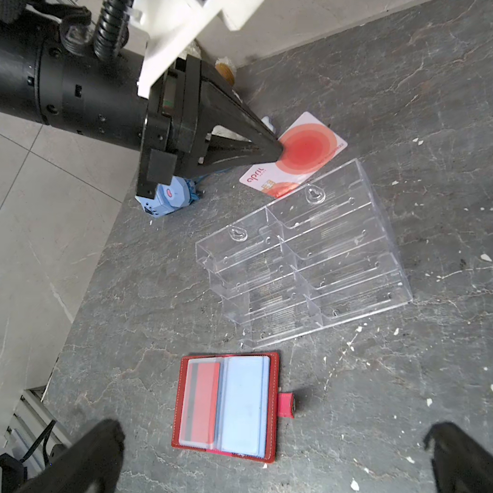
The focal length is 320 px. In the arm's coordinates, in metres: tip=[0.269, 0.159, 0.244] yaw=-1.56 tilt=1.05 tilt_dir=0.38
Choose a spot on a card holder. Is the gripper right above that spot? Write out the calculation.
Card holder: pixel (225, 408)
Going straight down, the gripper lands at: (420, 430)
Error right in the picture ≈ -0.212 m
Error up in the picture ≈ 0.022 m
Picture right, in the arm's axes = (cos(yaw), sin(yaw)) = (cos(-1.56), sin(-1.56)) = (0.011, -1.000)
Picture up, in the arm's axes = (-sin(yaw), cos(yaw)) = (1.000, 0.011)
Move = error right · picture right + error up · picture up = -0.212 · (0.011, -1.000) + 0.022 · (1.000, 0.011) = (0.020, 0.212) m
New position = tip + move = (0.269, 0.159) + (0.020, 0.212) = (0.289, 0.371) m
Length of the move = √(0.020² + 0.212²) = 0.213 m
Lined up (within 0.02 m)? 0.213 ≥ 0.02, so no
